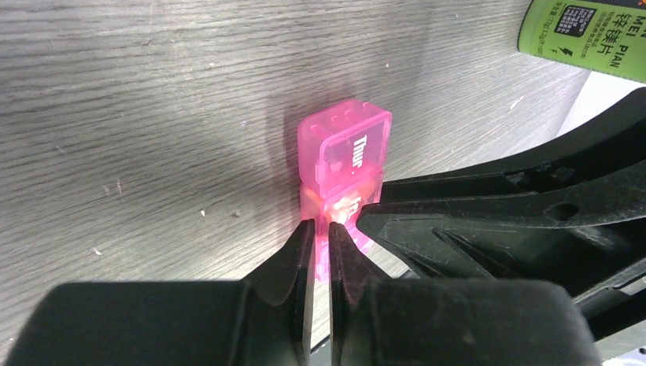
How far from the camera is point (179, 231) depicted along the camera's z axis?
0.400ft

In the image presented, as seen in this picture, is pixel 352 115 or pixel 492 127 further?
pixel 492 127

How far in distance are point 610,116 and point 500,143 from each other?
22.3 centimetres

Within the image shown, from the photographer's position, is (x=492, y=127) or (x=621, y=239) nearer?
(x=621, y=239)

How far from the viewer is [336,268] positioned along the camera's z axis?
91mm

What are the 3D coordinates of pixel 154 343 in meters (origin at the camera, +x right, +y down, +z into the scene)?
(-0.015, 0.014, 0.030)

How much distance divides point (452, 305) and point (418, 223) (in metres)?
0.112

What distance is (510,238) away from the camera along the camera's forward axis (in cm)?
13.0

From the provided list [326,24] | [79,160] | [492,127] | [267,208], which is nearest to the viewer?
[79,160]

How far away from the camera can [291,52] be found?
0.384 feet

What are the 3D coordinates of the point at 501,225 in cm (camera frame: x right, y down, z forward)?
(6.5, 1.5, 12.2)

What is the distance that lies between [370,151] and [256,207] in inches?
2.07

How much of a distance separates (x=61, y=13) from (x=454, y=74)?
0.192m

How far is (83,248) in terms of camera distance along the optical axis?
100 millimetres

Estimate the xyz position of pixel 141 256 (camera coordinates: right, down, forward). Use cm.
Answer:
(-6.2, 2.5, 11.6)

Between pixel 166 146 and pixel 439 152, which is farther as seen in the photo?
pixel 439 152

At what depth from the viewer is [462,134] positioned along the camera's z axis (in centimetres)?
26.1

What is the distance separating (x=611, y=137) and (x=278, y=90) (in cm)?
12.3

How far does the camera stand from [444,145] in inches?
9.79

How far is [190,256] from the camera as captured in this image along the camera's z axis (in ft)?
0.429

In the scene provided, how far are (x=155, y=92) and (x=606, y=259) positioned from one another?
0.496ft

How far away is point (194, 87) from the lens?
0.100m

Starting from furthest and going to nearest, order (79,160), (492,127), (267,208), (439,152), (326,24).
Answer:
(492,127)
(439,152)
(267,208)
(326,24)
(79,160)
